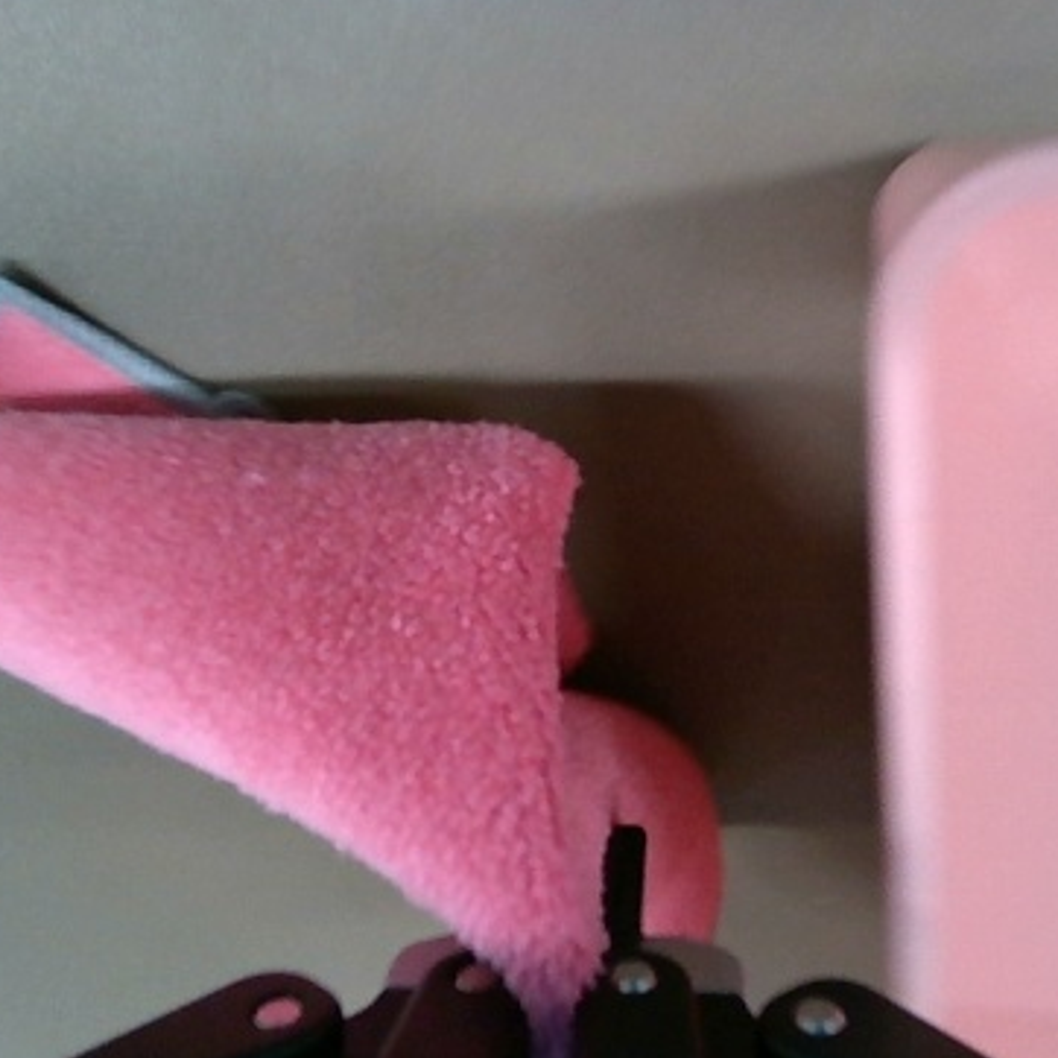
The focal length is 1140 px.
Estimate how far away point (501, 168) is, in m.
0.20
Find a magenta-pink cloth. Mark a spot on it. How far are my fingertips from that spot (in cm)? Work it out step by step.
Where the fingertips would meet: pixel (590, 892), depth ≈ 16.4 cm
Magenta-pink cloth: pixel (322, 609), depth ≈ 15.1 cm
Ahead = object depth - fingertip depth = 15.1 - 16.4 = -1.3 cm
Right of the fingertips ≈ -3.5 cm
Down from the fingertips ≈ -4.3 cm
Straight-line distance = √(ahead² + right² + down²) = √((-1.3)² + (-3.5)² + (-4.3)²) = 5.7 cm
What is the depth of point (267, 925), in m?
0.26
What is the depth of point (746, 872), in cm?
24.7
